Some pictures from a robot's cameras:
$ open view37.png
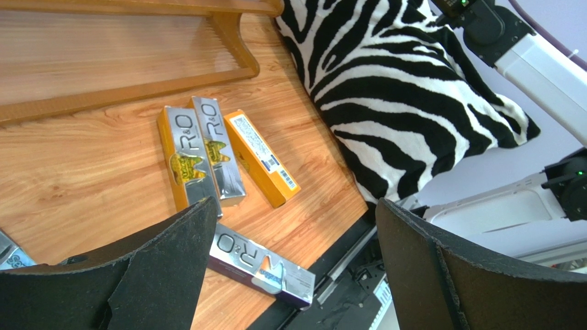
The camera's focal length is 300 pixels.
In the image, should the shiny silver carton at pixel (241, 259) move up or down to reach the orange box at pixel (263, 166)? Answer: Up.
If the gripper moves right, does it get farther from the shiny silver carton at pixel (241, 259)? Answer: Yes.
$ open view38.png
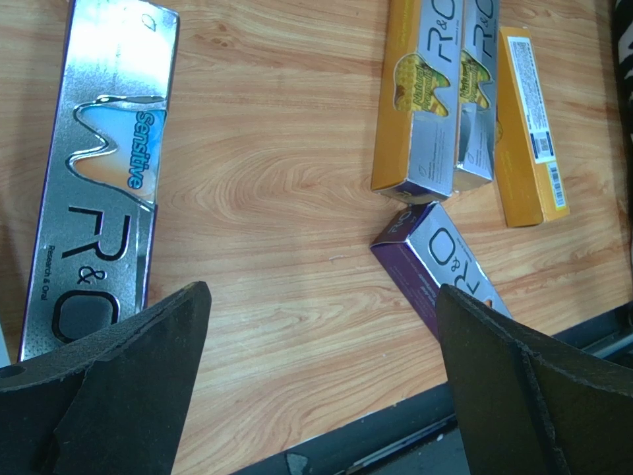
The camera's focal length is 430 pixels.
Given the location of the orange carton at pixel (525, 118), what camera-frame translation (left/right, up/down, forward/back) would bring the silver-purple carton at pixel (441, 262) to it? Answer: 99 mm right, 128 mm up, 78 mm forward.
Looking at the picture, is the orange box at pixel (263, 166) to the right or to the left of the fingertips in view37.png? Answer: Left.
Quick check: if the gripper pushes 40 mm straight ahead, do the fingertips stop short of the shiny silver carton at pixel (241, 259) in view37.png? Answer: Yes.
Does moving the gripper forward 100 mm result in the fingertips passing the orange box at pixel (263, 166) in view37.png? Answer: No.
